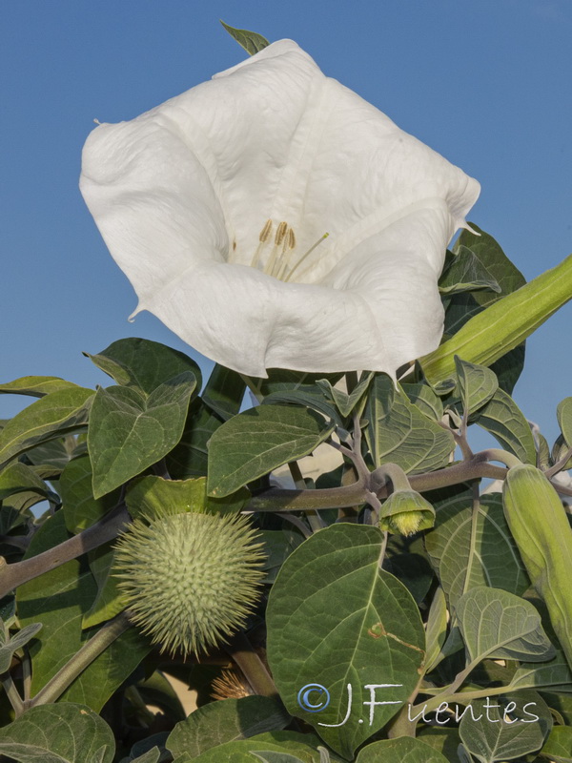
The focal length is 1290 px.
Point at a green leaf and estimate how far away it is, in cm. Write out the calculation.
Location: (343, 634)
Endpoints: (334, 525), (351, 754)
Size in the image = sqrt((351 - 334)^2 + (754 - 525)^2) = 230 px
Real size ≈ 7.0 cm
Distance = focal length * real size / size in the image = 1290 * 7.0 / 230 = 39.3 cm
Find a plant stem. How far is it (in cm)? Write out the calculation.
Location: (81, 660)
Endpoints: (29, 707), (127, 615)
Size in the image = sqrt((127 - 29)^2 + (707 - 615)^2) = 134 px
Real size ≈ 4.5 cm
Distance = focal length * real size / size in the image = 1290 * 4.5 / 134 = 43.3 cm
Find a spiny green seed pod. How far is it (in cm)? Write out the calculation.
Location: (189, 577)
Endpoints: (124, 592), (263, 560)
Size in the image = sqrt((263 - 124)^2 + (592 - 560)^2) = 143 px
Real size ≈ 4.4 cm
Distance = focal length * real size / size in the image = 1290 * 4.4 / 143 = 39.7 cm
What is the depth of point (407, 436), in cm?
41.9
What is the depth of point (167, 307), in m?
0.382
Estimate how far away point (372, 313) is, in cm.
39.3
